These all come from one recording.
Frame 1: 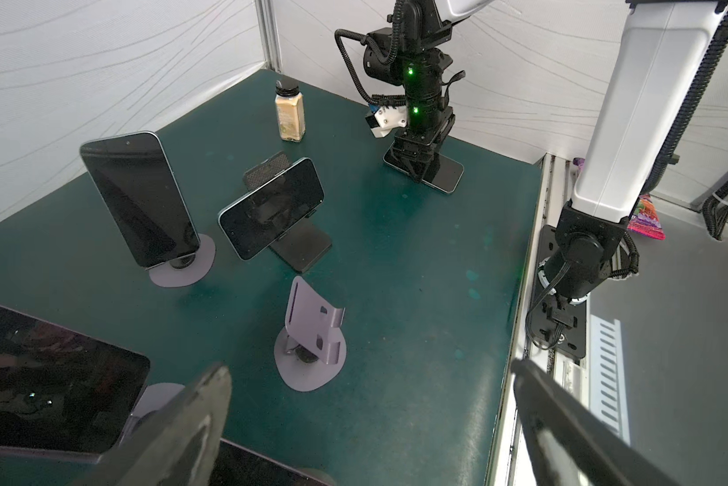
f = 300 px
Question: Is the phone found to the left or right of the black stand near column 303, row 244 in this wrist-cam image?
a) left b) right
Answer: a

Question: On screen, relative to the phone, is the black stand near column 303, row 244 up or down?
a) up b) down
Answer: b

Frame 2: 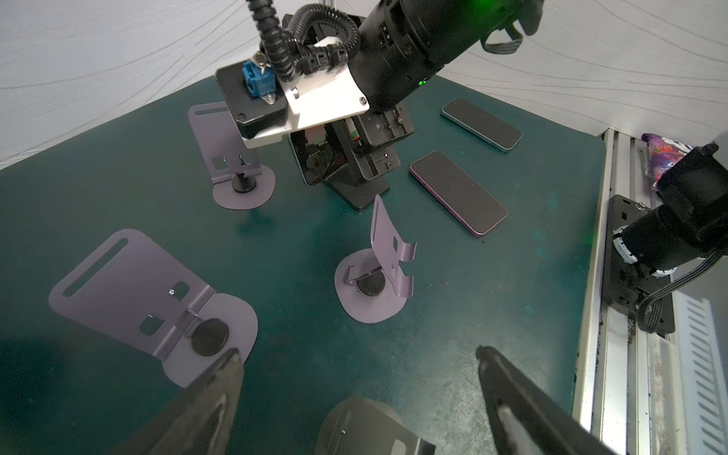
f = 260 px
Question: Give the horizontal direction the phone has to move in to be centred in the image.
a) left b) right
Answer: a

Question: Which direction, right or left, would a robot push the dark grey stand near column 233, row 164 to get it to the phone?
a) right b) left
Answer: a

